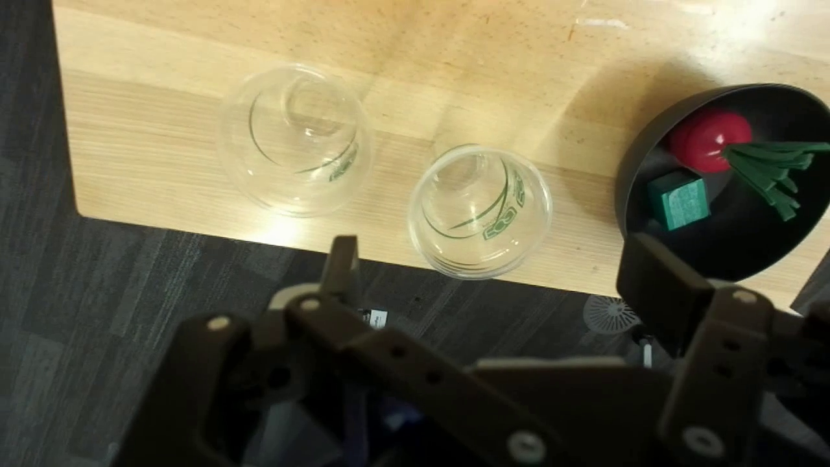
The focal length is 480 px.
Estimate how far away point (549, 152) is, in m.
0.408
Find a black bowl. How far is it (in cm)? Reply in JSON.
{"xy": [733, 244], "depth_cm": 42.4}
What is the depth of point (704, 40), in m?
0.374
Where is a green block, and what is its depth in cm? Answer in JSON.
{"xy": [678, 189], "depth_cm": 39.6}
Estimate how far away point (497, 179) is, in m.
0.417
